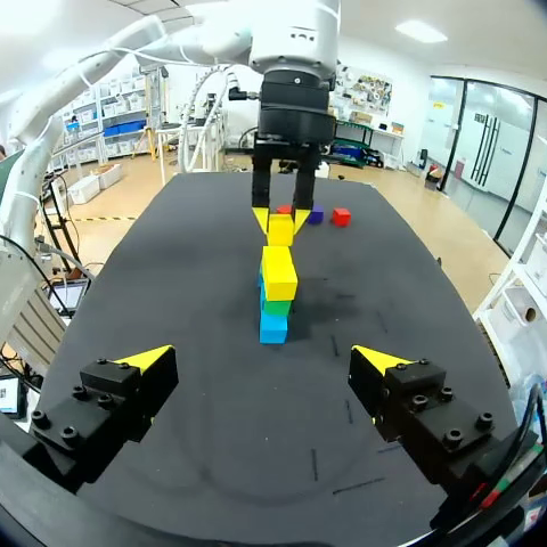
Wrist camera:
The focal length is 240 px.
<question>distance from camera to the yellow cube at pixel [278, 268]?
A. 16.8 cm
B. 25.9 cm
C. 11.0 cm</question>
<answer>B</answer>
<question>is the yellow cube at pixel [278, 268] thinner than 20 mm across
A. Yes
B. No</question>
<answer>B</answer>
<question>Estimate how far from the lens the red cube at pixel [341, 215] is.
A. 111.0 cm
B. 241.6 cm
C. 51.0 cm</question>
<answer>C</answer>
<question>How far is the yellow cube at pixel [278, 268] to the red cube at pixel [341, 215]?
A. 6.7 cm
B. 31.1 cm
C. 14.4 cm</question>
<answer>B</answer>
